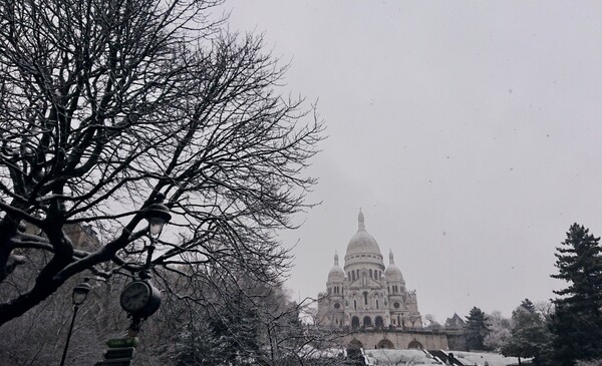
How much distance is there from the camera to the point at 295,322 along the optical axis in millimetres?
8211

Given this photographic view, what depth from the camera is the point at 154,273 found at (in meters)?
8.80

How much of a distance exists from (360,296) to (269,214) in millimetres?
76635

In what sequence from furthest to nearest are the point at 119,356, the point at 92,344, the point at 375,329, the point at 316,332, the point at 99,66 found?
the point at 375,329, the point at 92,344, the point at 316,332, the point at 99,66, the point at 119,356

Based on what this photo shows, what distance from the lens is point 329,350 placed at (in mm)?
7734

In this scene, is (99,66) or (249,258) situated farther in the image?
(249,258)

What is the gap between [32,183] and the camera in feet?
19.9

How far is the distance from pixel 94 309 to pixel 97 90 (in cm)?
1564

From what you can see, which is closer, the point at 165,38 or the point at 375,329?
the point at 165,38

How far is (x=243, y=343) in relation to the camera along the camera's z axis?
345 inches

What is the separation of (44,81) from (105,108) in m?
1.17

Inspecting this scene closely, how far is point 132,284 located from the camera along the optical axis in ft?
18.3

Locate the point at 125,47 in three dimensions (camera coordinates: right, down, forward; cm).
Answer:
(-269, -208, 609)

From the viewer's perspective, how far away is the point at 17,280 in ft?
48.1

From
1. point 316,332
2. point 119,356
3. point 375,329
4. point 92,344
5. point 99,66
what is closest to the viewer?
point 119,356

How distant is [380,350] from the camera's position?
47.5 metres

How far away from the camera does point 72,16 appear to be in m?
6.32

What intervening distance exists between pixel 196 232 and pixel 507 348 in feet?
140

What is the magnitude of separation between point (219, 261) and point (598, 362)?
2732 cm

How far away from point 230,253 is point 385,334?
59399mm

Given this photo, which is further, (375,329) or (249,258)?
(375,329)

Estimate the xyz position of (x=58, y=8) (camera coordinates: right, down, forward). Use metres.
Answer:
(-3.44, -2.48, 5.63)

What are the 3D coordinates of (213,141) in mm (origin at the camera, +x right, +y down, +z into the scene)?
(-1614, -756, 7285)
